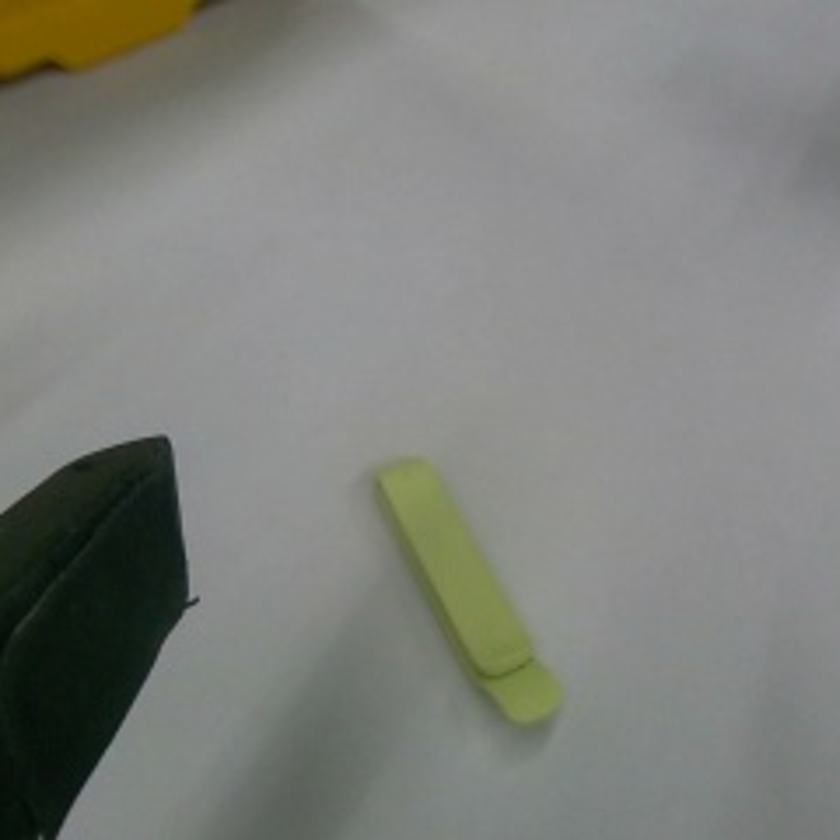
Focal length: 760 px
> Range to the clip?
approx. 6.5 inches
> Jaw opening for the clip?
approx. 0.6 inches
> How long do you think the clip is?
approx. 2.6 inches
